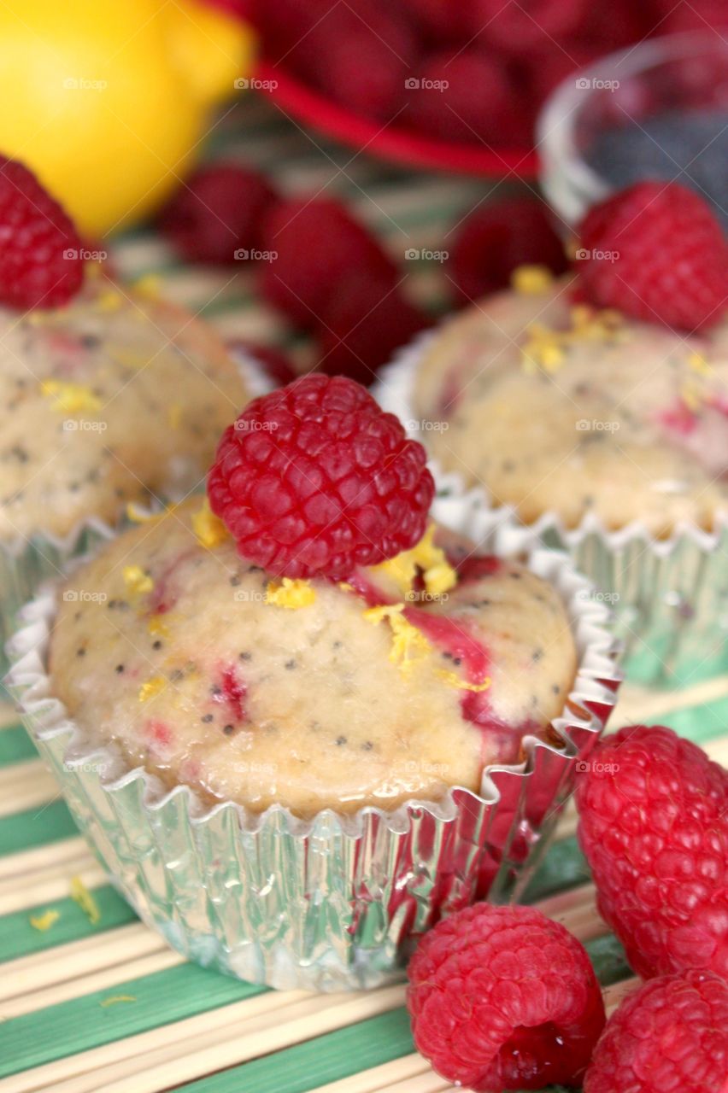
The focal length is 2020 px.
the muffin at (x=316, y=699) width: 0.057 meters
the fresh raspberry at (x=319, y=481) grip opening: 0.023 meters
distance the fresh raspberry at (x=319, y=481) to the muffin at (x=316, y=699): 0.024 meters
